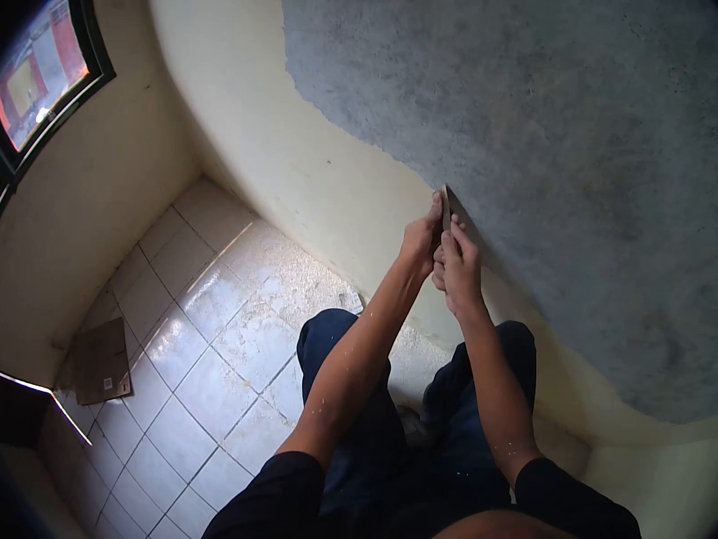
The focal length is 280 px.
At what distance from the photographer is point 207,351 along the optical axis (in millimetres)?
1002

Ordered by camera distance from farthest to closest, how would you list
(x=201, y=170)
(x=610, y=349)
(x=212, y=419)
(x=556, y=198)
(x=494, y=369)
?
(x=201, y=170), (x=212, y=419), (x=610, y=349), (x=494, y=369), (x=556, y=198)

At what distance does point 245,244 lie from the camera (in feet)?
3.991

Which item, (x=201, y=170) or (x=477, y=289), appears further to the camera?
(x=201, y=170)

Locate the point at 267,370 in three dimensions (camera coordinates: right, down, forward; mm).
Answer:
(-364, 392, 996)

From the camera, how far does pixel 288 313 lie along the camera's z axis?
1.096m

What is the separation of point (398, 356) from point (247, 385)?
0.612m

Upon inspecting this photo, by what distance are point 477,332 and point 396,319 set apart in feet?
0.407

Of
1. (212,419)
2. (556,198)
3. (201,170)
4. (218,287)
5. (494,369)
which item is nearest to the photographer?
(556,198)

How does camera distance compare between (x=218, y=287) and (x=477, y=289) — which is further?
(x=218, y=287)

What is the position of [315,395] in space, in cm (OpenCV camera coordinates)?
(-6.3, 17.4, 35.5)

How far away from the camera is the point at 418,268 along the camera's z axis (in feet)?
1.388

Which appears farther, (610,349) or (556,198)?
(610,349)

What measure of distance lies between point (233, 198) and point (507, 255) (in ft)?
4.252

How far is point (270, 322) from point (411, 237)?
0.819 meters

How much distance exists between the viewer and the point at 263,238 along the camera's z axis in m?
1.223

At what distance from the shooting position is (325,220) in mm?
835

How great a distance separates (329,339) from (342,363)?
67 millimetres

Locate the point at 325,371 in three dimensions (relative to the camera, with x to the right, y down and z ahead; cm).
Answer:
(-4.8, 14.3, 37.0)

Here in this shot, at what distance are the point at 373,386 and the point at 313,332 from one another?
13.6cm

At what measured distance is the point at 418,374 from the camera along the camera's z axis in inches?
39.53

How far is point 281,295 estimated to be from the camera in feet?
3.693

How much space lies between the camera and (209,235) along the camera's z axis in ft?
4.049
